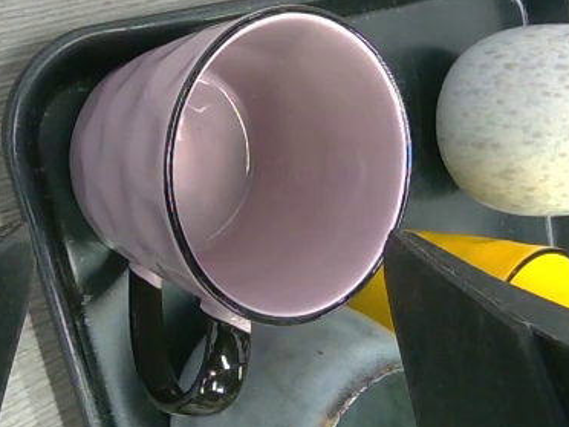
The distance between the lens and the spot at [427, 354] is 5.0 inches.
The distance from the camera to the spot at [233, 130] is 9.6 inches.
The direct distance between the spot at [468, 360] and the spot at [242, 299] works out to 3.0 inches.
The spot at [268, 267] and the spot at [427, 354] sit about 3.5 inches from each other.
A straight line from the spot at [147, 380] to the spot at [222, 377] would be 1.1 inches long.
The camera's distance to the spot at [468, 360] comes out to 4.2 inches.
